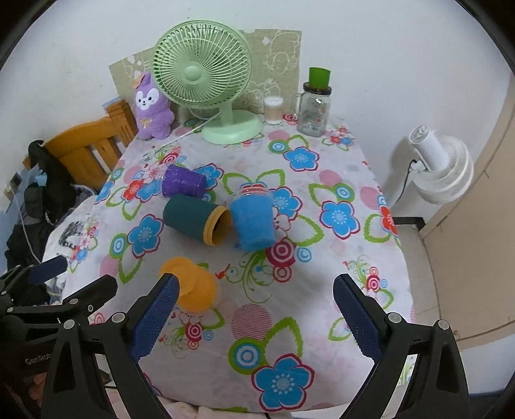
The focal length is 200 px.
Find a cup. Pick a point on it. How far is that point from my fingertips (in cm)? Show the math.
Where the fingertips would meet: at (257, 275), depth ≈ 12.9 cm
Cup: at (251, 205), depth ≈ 29.2 cm
Forward = object depth - fingertip depth = 29.2 - 12.9 = 16.3 cm
Right of the fingertips ≈ -0.8 cm
Down from the fingertips ≈ -5.8 cm
Distance = √(forward² + right² + down²) = √(16.3² + (-0.8)² + (-5.8)²) = 17.3 cm
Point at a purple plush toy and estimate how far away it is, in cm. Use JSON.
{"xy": [154, 117], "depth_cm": 47.0}
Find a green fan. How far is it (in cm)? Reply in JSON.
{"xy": [202, 61], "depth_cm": 26.7}
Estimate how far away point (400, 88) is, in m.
0.42
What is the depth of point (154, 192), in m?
0.41
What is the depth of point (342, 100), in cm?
51.7
